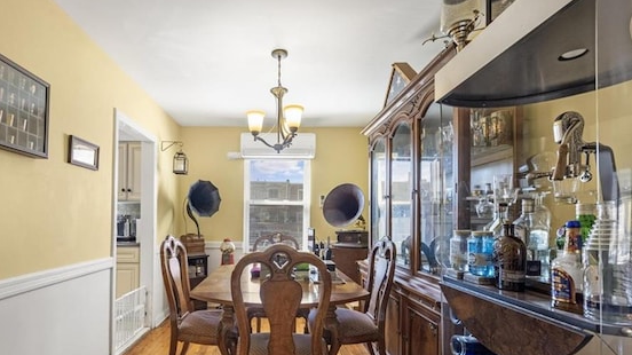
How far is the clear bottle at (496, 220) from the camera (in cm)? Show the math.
Endpoints: (506, 203), (490, 233)
Real size ≈ 11.3 cm
Apparent size = √((506 - 490)² + (233 - 203)²) = 34 px
Focal length ≈ 350 px
Depth = focal length · real size / apparent size = 350 · 11.3 / 34 = 116.3 cm
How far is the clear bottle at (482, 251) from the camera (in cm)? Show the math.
Endpoints: (481, 231), (480, 277)
Real size ≈ 15.2 cm
Apparent size = √((481 - 480)² + (277 - 231)²) = 46 px
Depth = focal length · real size / apparent size = 350 · 15.2 / 46 = 115.7 cm
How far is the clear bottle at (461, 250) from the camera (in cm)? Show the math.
Endpoints: (461, 230), (457, 271)
Real size ≈ 15.7 cm
Apparent size = √((461 - 457)² + (271 - 230)²) = 41 px
Depth = focal length · real size / apparent size = 350 · 15.7 / 41 = 134.0 cm
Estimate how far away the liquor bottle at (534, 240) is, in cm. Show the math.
Endpoints: (538, 195), (536, 278)
Real size ≈ 26.8 cm
Apparent size = √((538 - 536)² + (278 - 195)²) = 83 px
Depth = focal length · real size / apparent size = 350 · 26.8 / 83 = 113.0 cm
